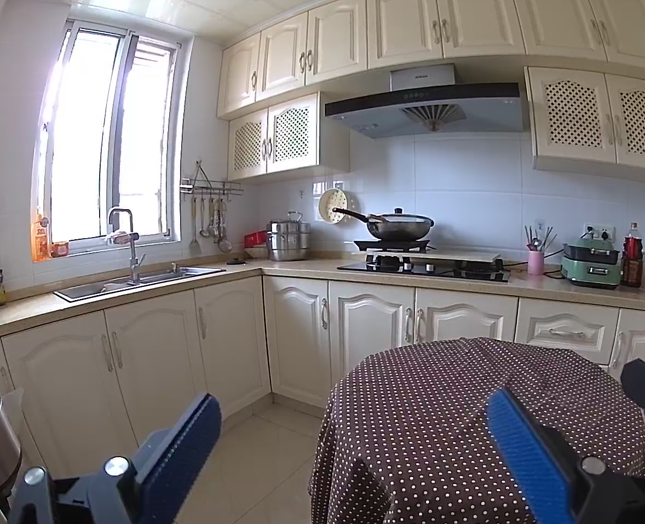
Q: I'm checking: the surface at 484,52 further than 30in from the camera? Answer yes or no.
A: Yes.
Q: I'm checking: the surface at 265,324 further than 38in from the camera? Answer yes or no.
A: Yes.
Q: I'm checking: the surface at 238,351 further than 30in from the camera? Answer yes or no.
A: Yes.
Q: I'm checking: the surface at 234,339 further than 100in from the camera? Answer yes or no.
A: No.
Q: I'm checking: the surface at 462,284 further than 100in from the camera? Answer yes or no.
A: No.
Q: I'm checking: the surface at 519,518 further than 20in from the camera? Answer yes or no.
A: No.
